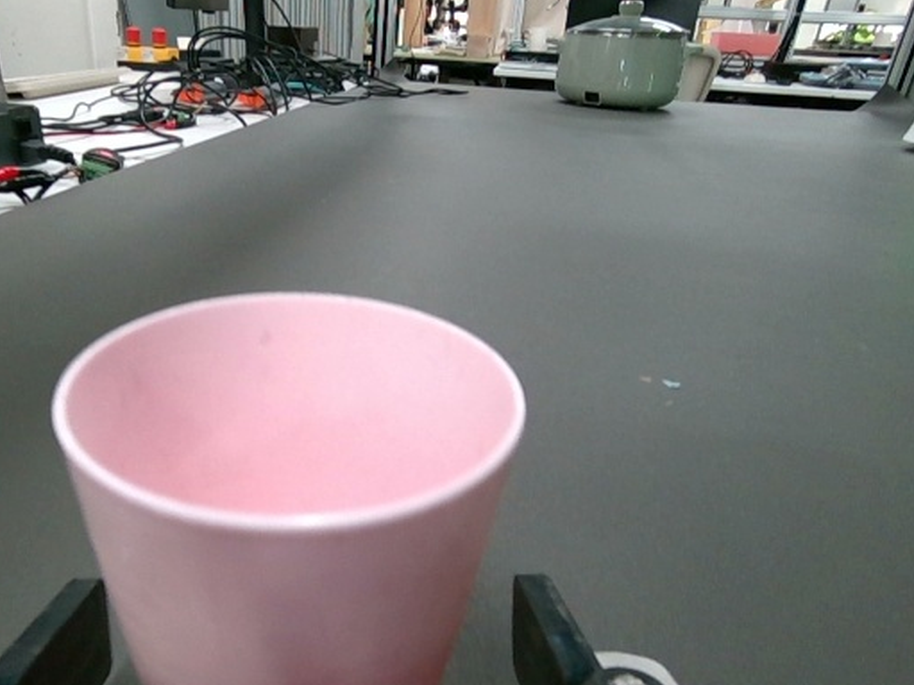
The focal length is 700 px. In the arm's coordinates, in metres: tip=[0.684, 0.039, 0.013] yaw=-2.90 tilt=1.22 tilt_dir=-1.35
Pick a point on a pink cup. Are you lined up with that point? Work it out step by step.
Pink cup: at (287, 460)
Spot straight below the gripper: (314, 644)
Gap right in the picture: about -0.007 m
Gap up in the picture: about 0.007 m
Picture right, in the arm's axes = (cos(yaw), sin(yaw)) = (cos(-2.90), sin(-2.90)) = (-0.971, -0.239)
Picture up, in the arm's axes = (-sin(yaw), cos(yaw)) = (0.239, -0.971)
Move = gap right * picture right + gap up * picture up = -0.007 * (-0.971, -0.239) + 0.007 * (0.239, -0.971) = (0.008, -0.005) m
Target = tip + move = (0.684, 0.039) + (0.008, -0.005) = (0.692, 0.034) m
Distance to move = sqrt(0.008^2 + (-0.005)^2) = 0.009 m
Lined up (within 0.02 m)? 0.009 < 0.02, so yes
